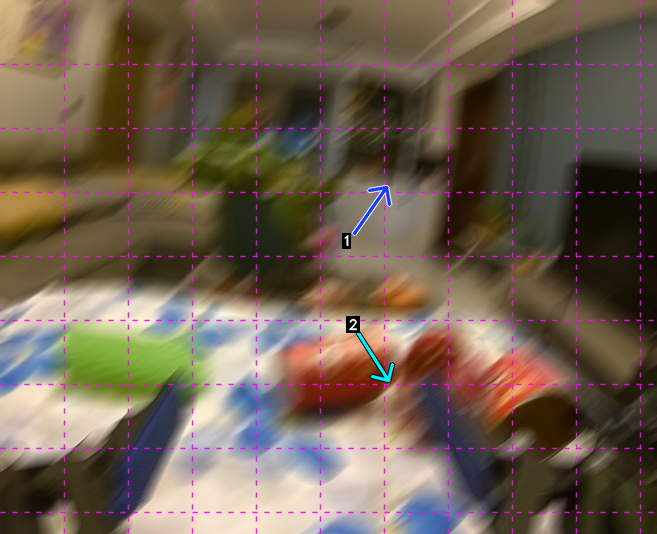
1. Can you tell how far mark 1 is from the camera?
Relative to the camera, mark 1 sits at a depth of 4913 mm.
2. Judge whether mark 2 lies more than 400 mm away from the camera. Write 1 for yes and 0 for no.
0
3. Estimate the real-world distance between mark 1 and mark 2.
The straight-line distance between mark 1 and mark 2 is 4902 mm.
